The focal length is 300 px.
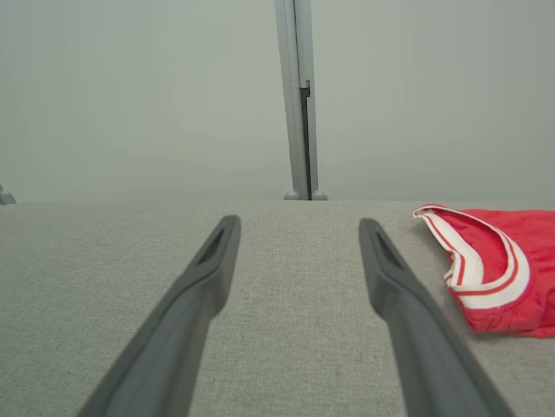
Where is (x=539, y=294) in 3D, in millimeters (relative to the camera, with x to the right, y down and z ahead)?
(198, 65, 207)

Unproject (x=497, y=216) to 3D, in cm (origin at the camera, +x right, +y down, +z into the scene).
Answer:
(23.8, 0.8, 30.3)

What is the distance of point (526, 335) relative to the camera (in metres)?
0.206

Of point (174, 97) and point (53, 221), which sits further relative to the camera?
point (174, 97)

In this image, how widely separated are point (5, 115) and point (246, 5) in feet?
2.501

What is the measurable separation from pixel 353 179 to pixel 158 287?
522 millimetres

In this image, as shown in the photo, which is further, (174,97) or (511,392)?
(174,97)

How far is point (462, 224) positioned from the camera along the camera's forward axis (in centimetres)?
29.8

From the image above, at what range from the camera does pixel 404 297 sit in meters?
0.073

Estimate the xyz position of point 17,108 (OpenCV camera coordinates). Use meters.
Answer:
(-0.703, -0.270, 0.845)

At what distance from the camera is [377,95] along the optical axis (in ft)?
1.971

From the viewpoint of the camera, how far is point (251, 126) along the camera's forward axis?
703 mm

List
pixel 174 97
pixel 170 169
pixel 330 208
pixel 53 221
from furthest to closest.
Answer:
pixel 170 169 → pixel 174 97 → pixel 53 221 → pixel 330 208

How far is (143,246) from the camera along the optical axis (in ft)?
1.224

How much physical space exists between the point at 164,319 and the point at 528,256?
304 millimetres

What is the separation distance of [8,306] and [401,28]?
2.275 ft

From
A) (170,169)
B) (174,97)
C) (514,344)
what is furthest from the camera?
(170,169)

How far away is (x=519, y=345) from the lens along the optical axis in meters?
0.201

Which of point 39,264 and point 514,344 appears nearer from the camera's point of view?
point 514,344

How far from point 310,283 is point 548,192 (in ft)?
2.150

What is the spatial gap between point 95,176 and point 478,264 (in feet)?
3.156

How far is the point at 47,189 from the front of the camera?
0.971 m

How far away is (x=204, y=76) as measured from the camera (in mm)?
673
